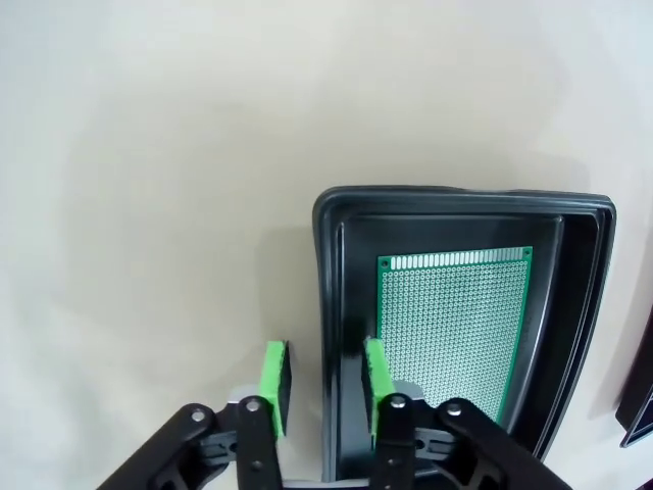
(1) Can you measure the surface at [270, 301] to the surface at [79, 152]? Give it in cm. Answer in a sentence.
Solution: The Euclidean distance from the surface at [270, 301] to the surface at [79, 152] measures 10.9 cm.
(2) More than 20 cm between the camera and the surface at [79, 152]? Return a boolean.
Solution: false
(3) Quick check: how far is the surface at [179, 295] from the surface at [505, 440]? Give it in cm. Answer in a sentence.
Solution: The straight-line distance between the surface at [179, 295] and the surface at [505, 440] is 13.8 cm.
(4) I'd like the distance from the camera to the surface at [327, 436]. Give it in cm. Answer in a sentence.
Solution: In camera coordinates, the surface at [327, 436] has a depth of 14.7 cm.
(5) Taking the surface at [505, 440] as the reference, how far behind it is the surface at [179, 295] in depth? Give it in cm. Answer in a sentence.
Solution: Subtracting the depth of the surface at [505, 440] from that of the surface at [179, 295] gives 7.0 cm.
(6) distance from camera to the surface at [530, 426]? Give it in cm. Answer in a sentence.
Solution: By my estimate, the surface at [530, 426] is 18.0 cm from the camera.
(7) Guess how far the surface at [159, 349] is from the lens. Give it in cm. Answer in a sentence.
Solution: The depth of the surface at [159, 349] is 15.9 cm.
